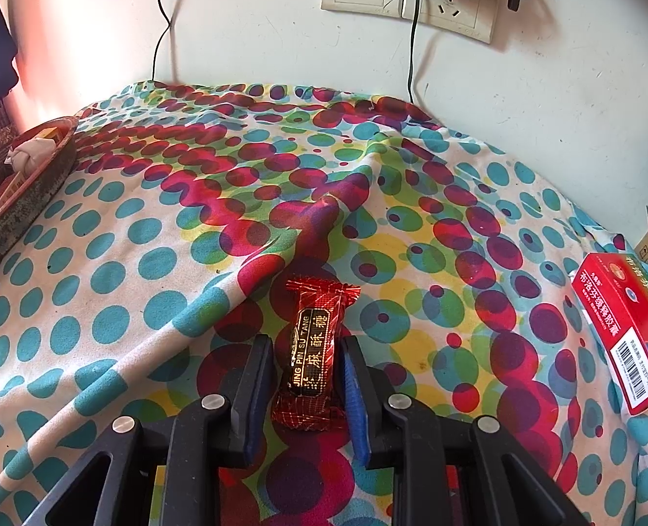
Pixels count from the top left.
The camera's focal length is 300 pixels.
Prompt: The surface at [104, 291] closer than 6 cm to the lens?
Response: No

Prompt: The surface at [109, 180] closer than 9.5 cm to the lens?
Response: No

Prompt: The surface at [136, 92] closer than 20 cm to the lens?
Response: No

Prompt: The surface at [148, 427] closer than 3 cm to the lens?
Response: No

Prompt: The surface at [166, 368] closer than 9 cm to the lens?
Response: No

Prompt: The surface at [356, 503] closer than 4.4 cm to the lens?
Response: No

